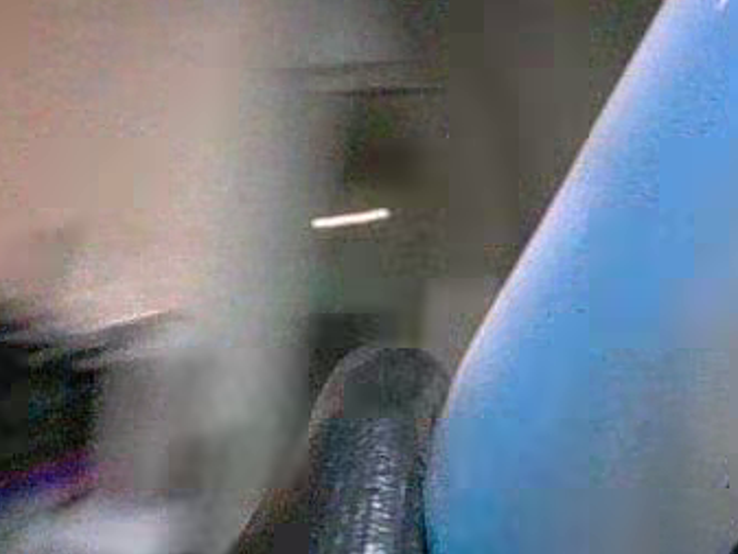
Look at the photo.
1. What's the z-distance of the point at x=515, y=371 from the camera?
Depth: 6.2 cm.
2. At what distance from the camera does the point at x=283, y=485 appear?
I'd say 6.7 cm.
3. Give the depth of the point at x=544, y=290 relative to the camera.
Depth: 6.1 cm.
